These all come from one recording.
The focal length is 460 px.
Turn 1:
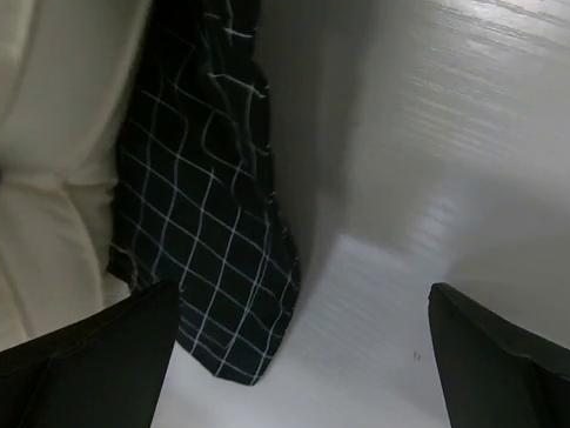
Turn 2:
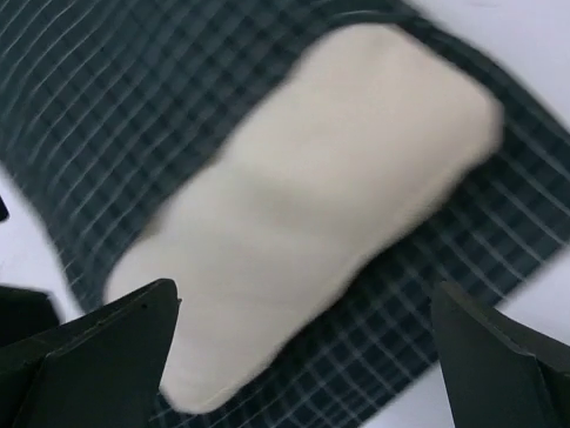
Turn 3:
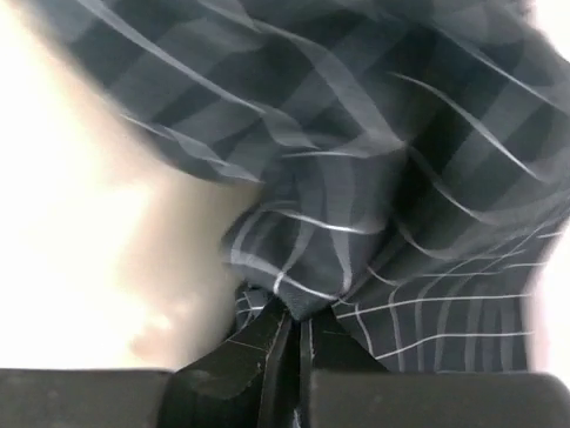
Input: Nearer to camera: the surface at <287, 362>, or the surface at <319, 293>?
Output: the surface at <287, 362>
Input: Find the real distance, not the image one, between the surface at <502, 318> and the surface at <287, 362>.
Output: About 159 millimetres apart.
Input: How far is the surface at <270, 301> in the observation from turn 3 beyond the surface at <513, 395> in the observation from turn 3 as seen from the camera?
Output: Looks like 87 millimetres.
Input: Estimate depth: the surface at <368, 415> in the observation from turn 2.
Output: About 321 millimetres from the camera.
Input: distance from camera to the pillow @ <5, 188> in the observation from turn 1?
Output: Somewhere near 181 millimetres.
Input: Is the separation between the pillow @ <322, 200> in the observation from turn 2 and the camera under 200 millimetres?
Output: no
